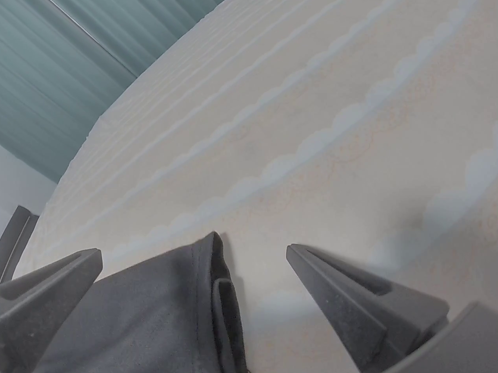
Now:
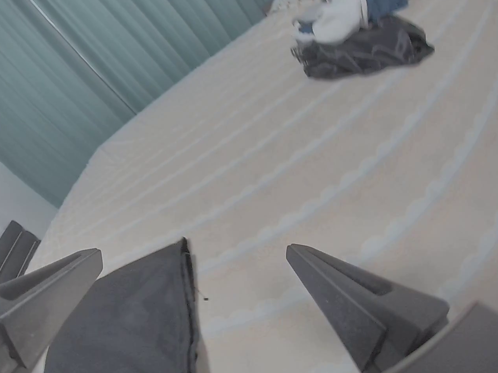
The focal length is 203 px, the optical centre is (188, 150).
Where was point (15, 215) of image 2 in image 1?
[22, 199]
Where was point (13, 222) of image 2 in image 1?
[19, 208]
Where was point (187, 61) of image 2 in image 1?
[193, 14]
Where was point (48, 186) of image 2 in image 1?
[51, 165]
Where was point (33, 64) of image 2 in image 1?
[23, 37]
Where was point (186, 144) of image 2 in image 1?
[201, 79]
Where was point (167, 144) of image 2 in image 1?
[173, 87]
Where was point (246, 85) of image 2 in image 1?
[280, 1]
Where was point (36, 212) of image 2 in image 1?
[43, 195]
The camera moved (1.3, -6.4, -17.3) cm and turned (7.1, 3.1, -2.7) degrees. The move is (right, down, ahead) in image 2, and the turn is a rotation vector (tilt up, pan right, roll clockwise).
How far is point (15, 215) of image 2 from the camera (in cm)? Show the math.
Match in image 1: (22, 199)
Lens distortion: too large to triangulate
Depth ≈ 171.3 cm
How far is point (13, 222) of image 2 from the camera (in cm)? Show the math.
Match in image 1: (19, 208)
Lens distortion: too large to triangulate
Depth ≈ 167.1 cm
